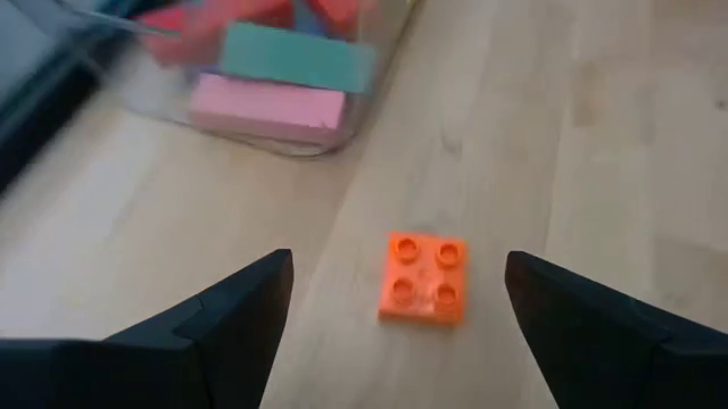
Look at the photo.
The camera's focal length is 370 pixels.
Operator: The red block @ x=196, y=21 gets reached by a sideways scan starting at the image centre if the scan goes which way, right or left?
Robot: left
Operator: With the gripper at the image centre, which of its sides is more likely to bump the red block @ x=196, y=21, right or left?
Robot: left
